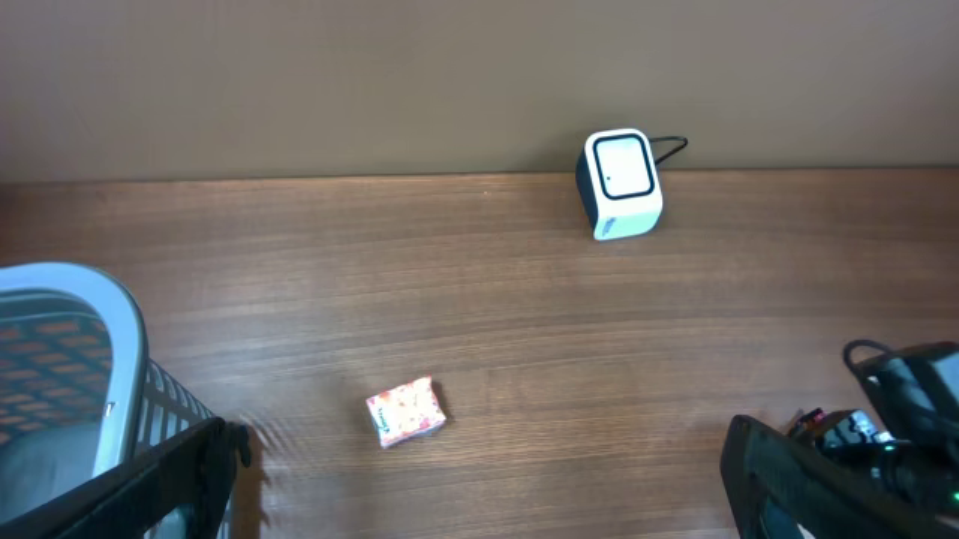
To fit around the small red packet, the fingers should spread 67 mm.
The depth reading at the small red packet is 507 mm.
